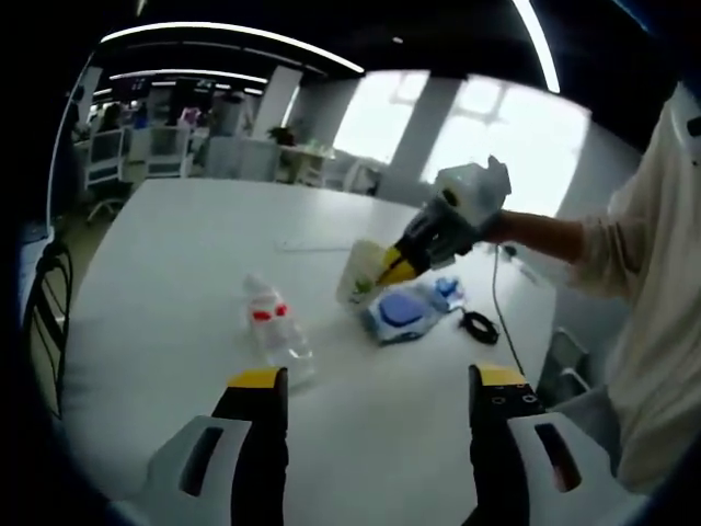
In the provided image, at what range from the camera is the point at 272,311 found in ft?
0.842

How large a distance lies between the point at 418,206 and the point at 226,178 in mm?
2453

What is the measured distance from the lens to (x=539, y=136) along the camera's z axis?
1.709 meters

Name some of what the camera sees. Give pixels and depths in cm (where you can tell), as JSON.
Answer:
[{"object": "water bottle", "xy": [274, 334]}, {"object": "table", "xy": [164, 274]}, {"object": "paper cup", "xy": [358, 272], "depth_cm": 29.5}, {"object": "blue packets", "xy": [406, 310], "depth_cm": 45.0}]

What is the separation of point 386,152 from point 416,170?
2.256 ft

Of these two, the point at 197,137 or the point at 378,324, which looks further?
the point at 197,137

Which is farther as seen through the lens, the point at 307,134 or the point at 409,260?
the point at 307,134

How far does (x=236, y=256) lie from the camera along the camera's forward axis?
403 millimetres

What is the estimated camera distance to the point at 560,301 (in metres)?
1.741

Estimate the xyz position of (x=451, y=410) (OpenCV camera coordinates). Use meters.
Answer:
(0.117, 0.206, 0.283)

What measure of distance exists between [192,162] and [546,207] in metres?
3.808

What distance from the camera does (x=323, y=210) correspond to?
82.1cm

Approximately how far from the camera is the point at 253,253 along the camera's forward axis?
1.431 ft

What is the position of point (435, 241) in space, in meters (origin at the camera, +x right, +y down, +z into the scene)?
(0.079, -0.036, 0.282)

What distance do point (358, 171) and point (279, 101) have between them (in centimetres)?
336.8

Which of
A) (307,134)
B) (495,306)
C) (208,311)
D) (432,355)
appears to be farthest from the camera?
(307,134)

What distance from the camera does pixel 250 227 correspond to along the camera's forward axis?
0.521m

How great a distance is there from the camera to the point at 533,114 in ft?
5.507
